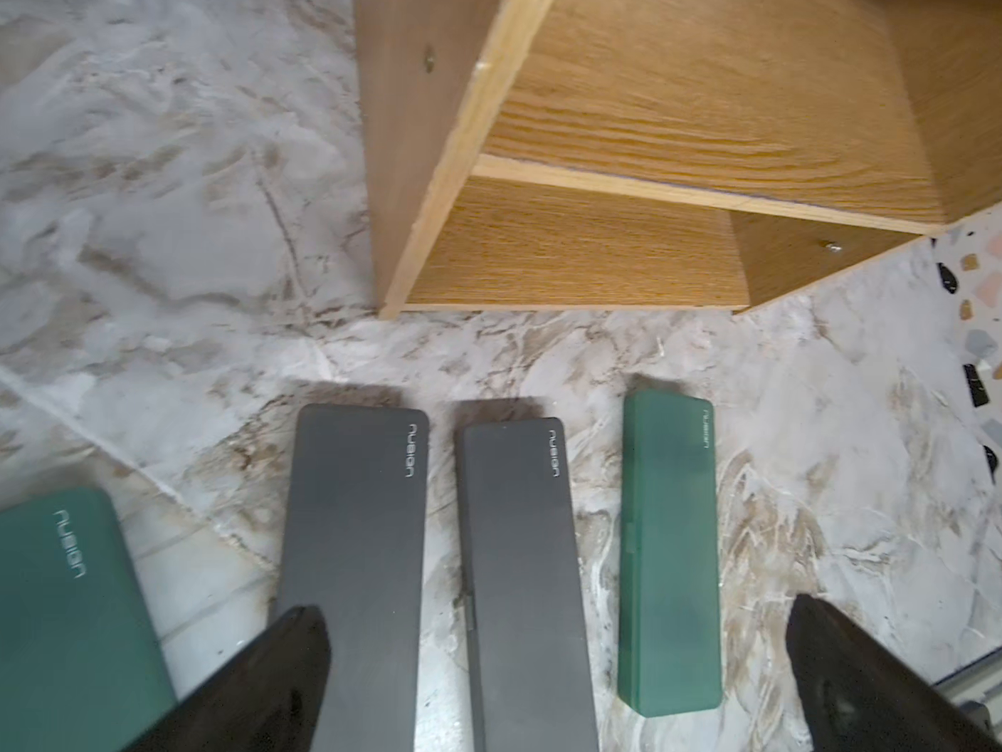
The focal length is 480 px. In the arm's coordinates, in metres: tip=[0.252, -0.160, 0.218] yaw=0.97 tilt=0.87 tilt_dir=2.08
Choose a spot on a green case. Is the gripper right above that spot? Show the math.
Green case: at (668, 535)
Where the gripper would land: (396, 554)
Error right in the image ≈ 0.180 m
Error up in the image ≈ 0.003 m
Image right, in the arm's axes = (cos(yaw), sin(yaw)) = (cos(0.97), sin(0.97)) = (0.565, 0.825)
Image up, in the arm's axes = (-sin(yaw), cos(yaw)) = (-0.825, 0.565)
Move = error right * image right + error up * image up = 0.180 * (0.565, 0.825) + 0.003 * (-0.825, 0.565) = (0.099, 0.150) m
New position = tip + move = (0.252, -0.160) + (0.099, 0.150) = (0.351, -0.010) m
Length of the move = sqrt(0.099^2 + 0.150^2) = 0.180 m
Lined up (within 0.02 m)? 0.180 >= 0.02, so no
